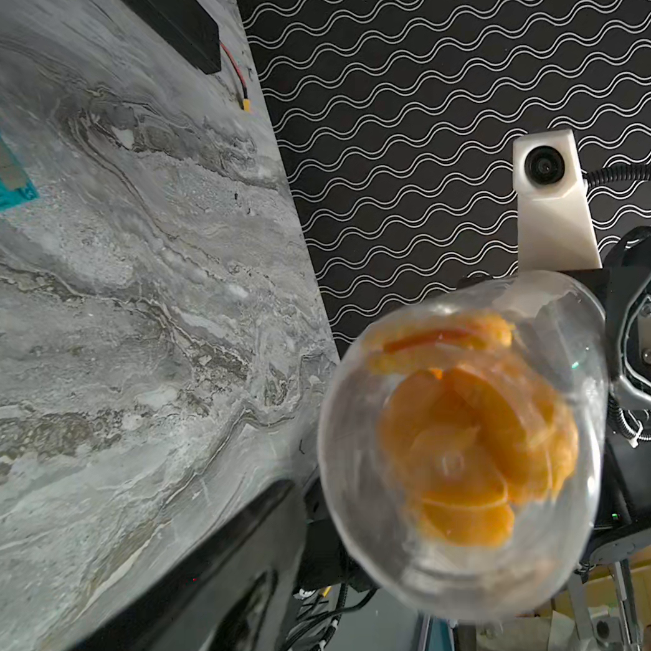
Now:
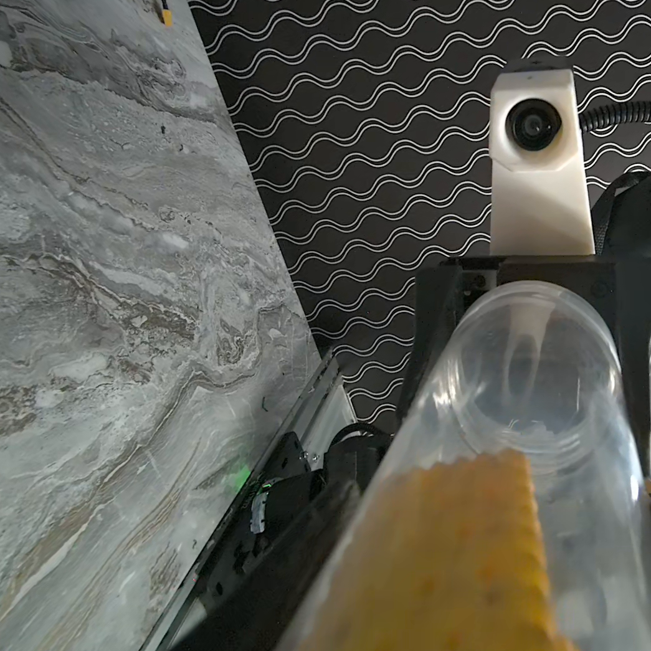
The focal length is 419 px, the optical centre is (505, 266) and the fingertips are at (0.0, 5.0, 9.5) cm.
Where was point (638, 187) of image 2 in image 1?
[649, 239]
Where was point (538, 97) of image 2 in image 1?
[547, 144]
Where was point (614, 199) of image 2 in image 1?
[626, 249]
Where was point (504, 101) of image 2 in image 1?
[521, 149]
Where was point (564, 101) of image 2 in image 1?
[566, 145]
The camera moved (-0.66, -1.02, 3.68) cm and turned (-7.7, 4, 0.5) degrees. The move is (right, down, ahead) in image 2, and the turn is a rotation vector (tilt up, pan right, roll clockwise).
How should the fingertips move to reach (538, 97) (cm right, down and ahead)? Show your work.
Match in image 1: (547, 144)
Lens distortion: small
With the camera's turn undone = (547, 144) rotated by (7.7, -4, -0.5) degrees = (518, 80)
Shift in x = 518 - 538 = -20 px
Pixels from centre = 518 - 505 = 13 px
Depth = (focal length * move right - pixels from centre * move ahead) / shift = (419 * (-0.66) - 13 * 3.68) / (-20) = (-276.54 - 47.84) / (-20) = -324.38 / (-20) = 16.2 cm
Right of the camera: about 1.3 cm
Down from the camera: about -6.1 cm
From the fingertips = (right, down, depth) - fingertips = (1.3, -6.1, 16.2) - (0.0, 5.0, 9.5) = (1.3, -11.1, 6.7) cm
Between the fingers? no
